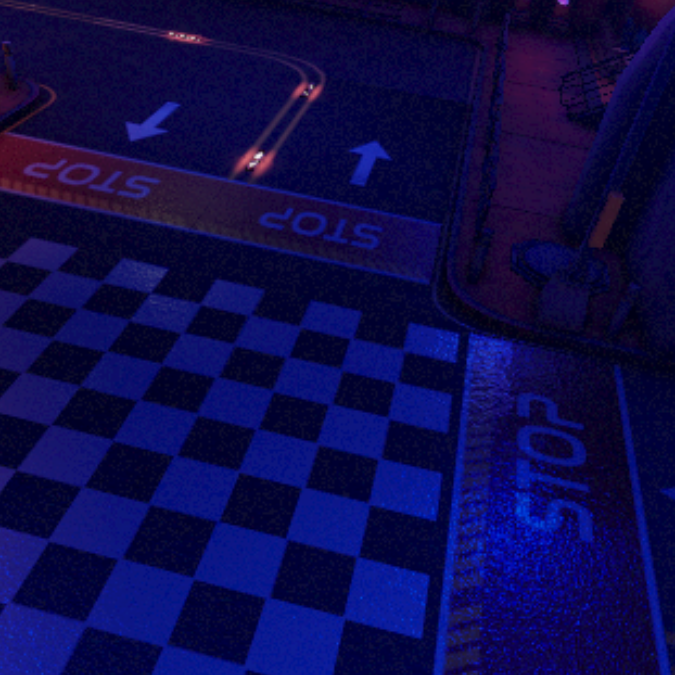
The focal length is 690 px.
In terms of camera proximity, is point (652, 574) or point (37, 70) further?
point (37, 70)

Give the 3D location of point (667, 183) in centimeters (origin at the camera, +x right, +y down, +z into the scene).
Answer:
(631, -279, 1434)

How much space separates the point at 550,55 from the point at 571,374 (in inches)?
794

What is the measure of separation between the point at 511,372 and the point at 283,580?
5915mm

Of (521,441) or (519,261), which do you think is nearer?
(521,441)

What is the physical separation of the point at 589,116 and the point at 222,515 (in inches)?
735

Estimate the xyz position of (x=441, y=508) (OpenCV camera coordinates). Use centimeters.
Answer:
(141, 237, 922)

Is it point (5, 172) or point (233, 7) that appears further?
point (233, 7)

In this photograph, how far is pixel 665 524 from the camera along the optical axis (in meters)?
9.59

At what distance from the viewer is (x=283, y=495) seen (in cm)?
901

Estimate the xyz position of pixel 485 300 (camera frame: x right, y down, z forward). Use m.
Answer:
(2.74, -0.57, 13.46)

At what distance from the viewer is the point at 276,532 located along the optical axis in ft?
27.8

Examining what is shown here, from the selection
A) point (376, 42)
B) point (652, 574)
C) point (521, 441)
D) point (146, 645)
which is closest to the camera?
point (146, 645)

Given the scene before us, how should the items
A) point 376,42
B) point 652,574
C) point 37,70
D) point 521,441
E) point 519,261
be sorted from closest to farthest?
point 652,574 < point 521,441 < point 519,261 < point 37,70 < point 376,42

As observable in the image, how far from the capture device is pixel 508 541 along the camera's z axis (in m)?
8.92

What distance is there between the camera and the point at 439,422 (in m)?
10.7

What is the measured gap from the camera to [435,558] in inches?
335

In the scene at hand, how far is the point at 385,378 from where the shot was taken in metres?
11.4

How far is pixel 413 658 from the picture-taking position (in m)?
7.31

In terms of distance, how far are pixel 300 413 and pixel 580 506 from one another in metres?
4.23

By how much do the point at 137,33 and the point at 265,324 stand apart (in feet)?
54.8

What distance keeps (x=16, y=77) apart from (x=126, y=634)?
16.2 metres

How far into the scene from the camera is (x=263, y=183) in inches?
659
